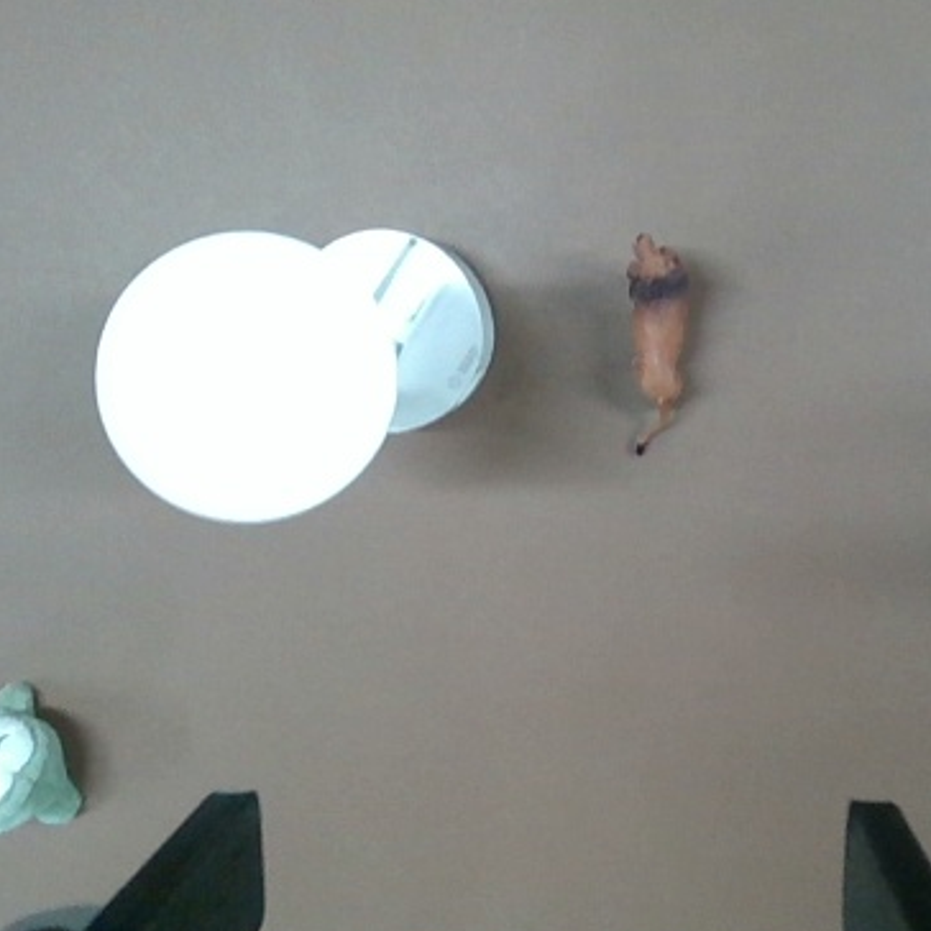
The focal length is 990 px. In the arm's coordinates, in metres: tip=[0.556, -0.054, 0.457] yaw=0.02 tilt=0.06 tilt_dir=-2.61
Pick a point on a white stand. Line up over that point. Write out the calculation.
White stand: pixel (280, 372)
Going straight down, the gripper lands at: (638, 497)
Offset right in the picture ≈ -0.135 m
Offset up in the picture ≈ 0.083 m
Picture right, in the arm's axes = (cos(yaw), sin(yaw)) = (cos(0.02), sin(0.02)) = (1.000, 0.020)
Picture up, in the arm's axes = (-sin(yaw), cos(yaw)) = (-0.020, 1.000)
Move = offset right × picture right + offset up × picture up = -0.135 × (1.000, 0.020) + 0.083 × (-0.020, 1.000) = (-0.137, 0.080) m
Goal = tip + move = (0.556, -0.054) + (-0.137, 0.080) = (0.419, 0.026) m
Distance to move = √((-0.137)² + 0.080²) = 0.159 m
Already lined up (within 0.02 m)? 0.159 ≥ 0.02, so no
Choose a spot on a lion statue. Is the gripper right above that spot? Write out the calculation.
Lion statue: pixel (661, 331)
Going straight down, the gripper lands at: (638, 497)
Offset right in the picture ≈ 0.016 m
Offset up in the picture ≈ 0.101 m
Picture right, in the arm's axes = (cos(yaw), sin(yaw)) = (cos(0.02), sin(0.02)) = (1.000, 0.020)
Picture up, in the arm's axes = (-sin(yaw), cos(yaw)) = (-0.020, 1.000)
Move = offset right × picture right + offset up × picture up = 0.016 × (1.000, 0.020) + 0.101 × (-0.020, 1.000) = (0.014, 0.101) m
Goal = tip + move = (0.556, -0.054) + (0.014, 0.101) = (0.570, 0.047) m
Distance to move = √(0.014² + 0.101²) = 0.102 m
Lined up (within 0.02 m)? 0.102 ≥ 0.02, so no
